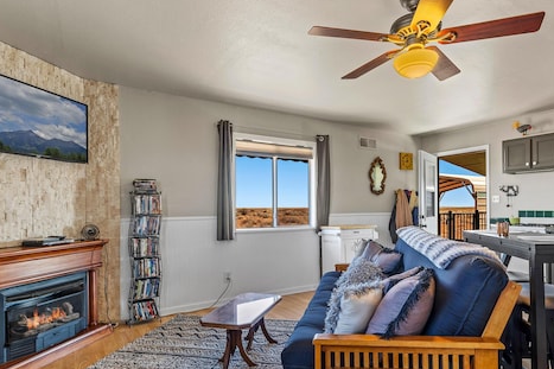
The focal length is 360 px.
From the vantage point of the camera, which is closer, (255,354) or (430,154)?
(255,354)

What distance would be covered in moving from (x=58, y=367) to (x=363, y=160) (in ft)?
14.7

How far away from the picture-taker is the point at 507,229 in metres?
2.22

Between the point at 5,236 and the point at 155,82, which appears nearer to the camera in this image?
the point at 5,236

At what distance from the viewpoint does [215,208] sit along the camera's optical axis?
436 cm

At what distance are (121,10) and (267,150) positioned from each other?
8.57 feet

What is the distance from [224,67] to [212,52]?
294 millimetres

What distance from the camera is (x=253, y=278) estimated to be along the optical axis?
4.52m

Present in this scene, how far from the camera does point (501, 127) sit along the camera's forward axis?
502cm

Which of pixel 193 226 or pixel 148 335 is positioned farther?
pixel 193 226

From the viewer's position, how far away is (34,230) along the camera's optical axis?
3255 mm

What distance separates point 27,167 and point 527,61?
14.4 ft

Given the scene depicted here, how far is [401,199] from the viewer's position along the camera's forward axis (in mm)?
5748

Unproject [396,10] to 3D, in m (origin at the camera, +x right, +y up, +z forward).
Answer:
(0.78, 1.12, 2.30)

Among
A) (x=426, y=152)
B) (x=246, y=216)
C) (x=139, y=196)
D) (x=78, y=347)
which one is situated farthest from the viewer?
(x=426, y=152)

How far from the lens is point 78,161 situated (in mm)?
3618

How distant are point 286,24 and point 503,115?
3817 millimetres

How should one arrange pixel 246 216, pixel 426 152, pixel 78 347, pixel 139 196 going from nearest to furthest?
pixel 78 347 → pixel 139 196 → pixel 246 216 → pixel 426 152

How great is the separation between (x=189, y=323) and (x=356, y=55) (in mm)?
3007

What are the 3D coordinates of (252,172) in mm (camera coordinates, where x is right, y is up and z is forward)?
(-314, 149, 4860)

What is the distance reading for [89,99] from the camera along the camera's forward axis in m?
3.87

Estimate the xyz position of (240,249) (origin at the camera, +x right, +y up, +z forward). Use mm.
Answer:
(-442, -824, 4469)

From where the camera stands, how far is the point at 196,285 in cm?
419
